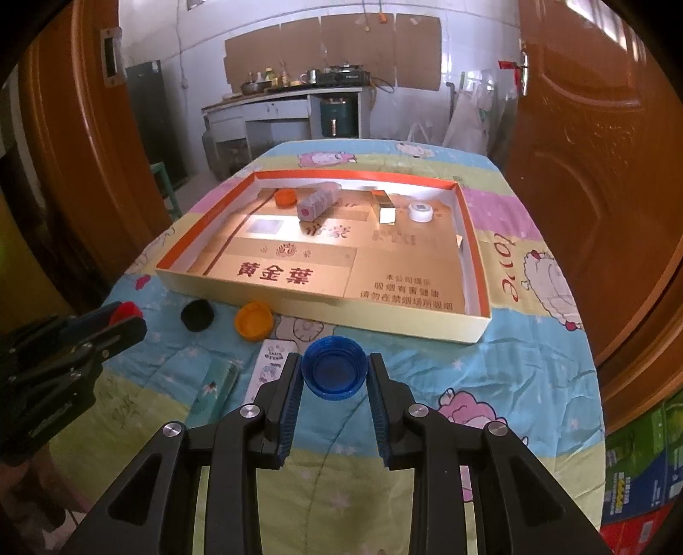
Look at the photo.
Input: I'm trying to figure out if the orange cap at <253, 320> or the surface at <152, 104> is closer to the camera. Which?
Output: The nearer one is the orange cap at <253, 320>.
Input: Depth estimate for the blue bottle cap at <334, 374>, please. Round it.
Output: 12 centimeters or so.
Input: quick q: the tray at <324, 311> under 50 centimeters from the cam?
Output: yes
Input: need distance the teal box at <215, 391> to the blue bottle cap at <334, 374>
Round it.
Output: Roughly 10 centimeters.
Input: Can you measure the colourful cartoon bedspread at <490, 371> to the orange cap at <253, 320>? Round it.
Output: My estimate is 18 centimeters.
Input: How distant is the black cap at <197, 315> from the tray at <324, 311>? Round it.
Output: It comes to 11 centimeters.
Input: Please tell me the depth of the teal box at <215, 391> as seen from the camera. Round it.
Output: The teal box at <215, 391> sits about 16 centimeters away.
